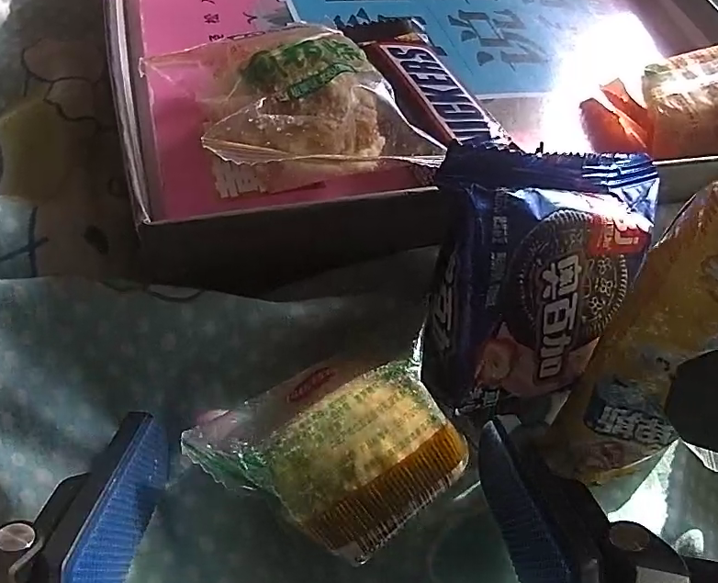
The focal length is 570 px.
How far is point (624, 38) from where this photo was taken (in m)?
0.246

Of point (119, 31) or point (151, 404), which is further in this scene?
point (119, 31)

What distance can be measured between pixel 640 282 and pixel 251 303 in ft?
0.257

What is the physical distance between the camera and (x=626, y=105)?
7.65 inches

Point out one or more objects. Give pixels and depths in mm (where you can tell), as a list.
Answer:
- shallow grey box (122, 33)
- clear-wrapped pastry (295, 97)
- green-and-yellow wrapped cake (359, 465): 99 mm
- orange-wrapped cake (708, 97): 180 mm
- blue Oreo packet (543, 281): 118 mm

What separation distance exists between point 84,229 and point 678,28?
0.321 meters

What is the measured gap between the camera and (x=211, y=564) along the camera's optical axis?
3.99 inches

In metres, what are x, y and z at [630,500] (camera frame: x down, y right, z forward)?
(0.059, 0.077, 0.139)

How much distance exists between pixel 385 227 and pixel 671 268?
6.5cm

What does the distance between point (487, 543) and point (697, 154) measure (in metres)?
0.159

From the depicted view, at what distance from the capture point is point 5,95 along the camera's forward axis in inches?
5.80

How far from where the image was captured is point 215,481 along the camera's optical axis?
10.8 cm

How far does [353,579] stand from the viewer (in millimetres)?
110

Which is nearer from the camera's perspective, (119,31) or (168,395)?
(168,395)

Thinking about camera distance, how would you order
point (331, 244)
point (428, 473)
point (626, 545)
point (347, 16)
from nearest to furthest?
point (626, 545), point (428, 473), point (331, 244), point (347, 16)

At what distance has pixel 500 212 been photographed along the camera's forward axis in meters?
0.107

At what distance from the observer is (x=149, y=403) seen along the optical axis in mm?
111

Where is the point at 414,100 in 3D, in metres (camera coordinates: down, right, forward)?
(-0.055, 0.016, 0.158)
